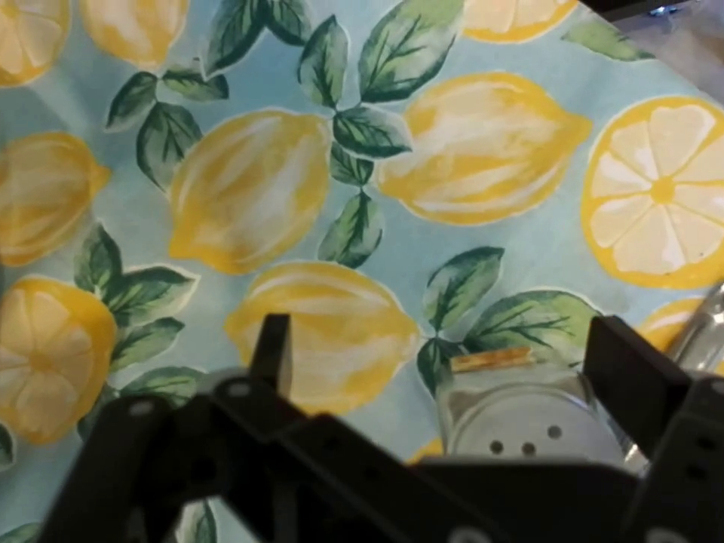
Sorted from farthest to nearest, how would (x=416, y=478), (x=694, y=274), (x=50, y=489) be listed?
(x=50, y=489) > (x=694, y=274) > (x=416, y=478)

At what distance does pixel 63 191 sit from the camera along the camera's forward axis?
0.869 feet

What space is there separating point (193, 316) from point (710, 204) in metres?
0.223

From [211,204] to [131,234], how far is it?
4.2 cm

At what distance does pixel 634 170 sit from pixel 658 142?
0.049 ft

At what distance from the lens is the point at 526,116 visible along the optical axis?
24.0 centimetres

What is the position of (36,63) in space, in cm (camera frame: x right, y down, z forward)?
(-16.6, -10.6, 27.5)

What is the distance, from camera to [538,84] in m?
0.241

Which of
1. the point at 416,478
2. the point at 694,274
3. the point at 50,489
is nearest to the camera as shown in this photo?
the point at 416,478

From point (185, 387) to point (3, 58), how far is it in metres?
0.195

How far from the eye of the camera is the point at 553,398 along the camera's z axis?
131mm

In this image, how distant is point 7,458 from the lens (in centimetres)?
25.5

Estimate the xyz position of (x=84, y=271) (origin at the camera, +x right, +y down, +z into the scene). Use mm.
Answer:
(-132, 0, 259)

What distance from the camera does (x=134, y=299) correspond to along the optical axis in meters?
0.255

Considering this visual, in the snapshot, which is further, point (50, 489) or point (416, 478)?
point (50, 489)

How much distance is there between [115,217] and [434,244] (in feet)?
0.494

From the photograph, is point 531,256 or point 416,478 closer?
point 416,478

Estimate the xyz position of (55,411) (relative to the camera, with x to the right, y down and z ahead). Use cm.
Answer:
(-14.4, 6.6, 25.4)

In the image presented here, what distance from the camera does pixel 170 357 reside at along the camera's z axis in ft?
0.823

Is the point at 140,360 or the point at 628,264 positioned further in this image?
the point at 140,360

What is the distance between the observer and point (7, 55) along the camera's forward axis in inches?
10.93

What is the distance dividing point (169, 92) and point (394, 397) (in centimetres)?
17.8

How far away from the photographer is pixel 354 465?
0.285ft
